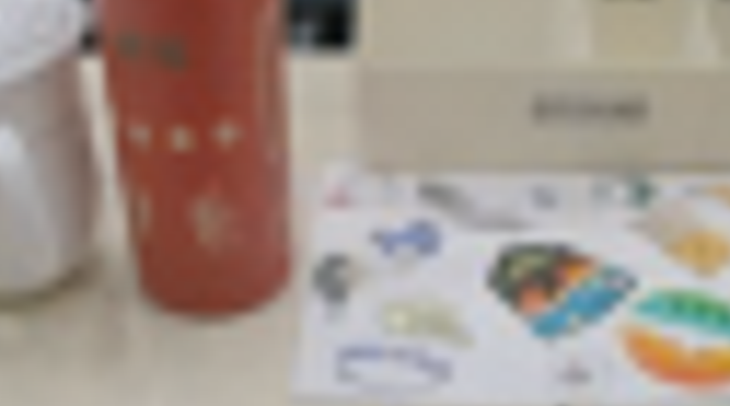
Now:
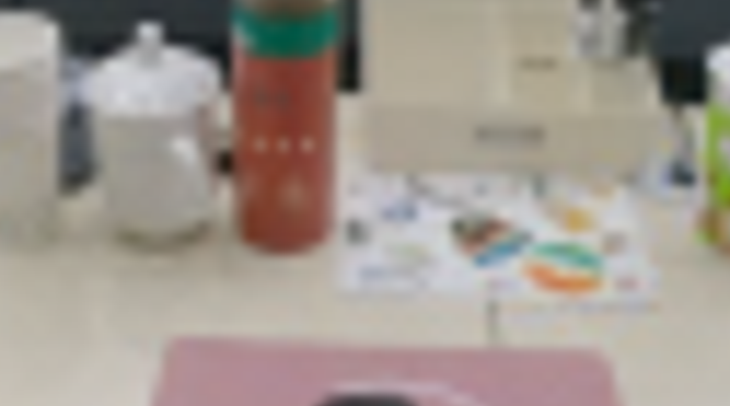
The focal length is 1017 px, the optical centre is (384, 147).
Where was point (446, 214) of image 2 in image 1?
[486, 243]
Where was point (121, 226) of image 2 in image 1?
out of view
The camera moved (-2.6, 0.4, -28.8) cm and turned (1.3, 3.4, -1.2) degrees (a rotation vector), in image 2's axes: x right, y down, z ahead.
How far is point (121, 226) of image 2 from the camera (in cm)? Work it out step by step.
In image 1: out of view, so can't triangulate
Estimated depth ~ 66.2 cm
